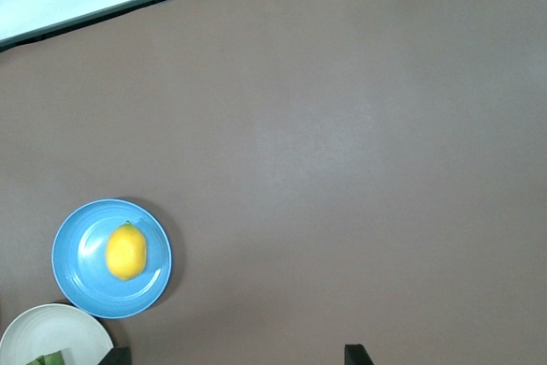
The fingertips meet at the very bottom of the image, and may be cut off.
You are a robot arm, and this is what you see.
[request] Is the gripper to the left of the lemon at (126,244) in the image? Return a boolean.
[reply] False
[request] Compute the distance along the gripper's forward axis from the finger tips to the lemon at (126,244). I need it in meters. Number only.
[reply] 0.392
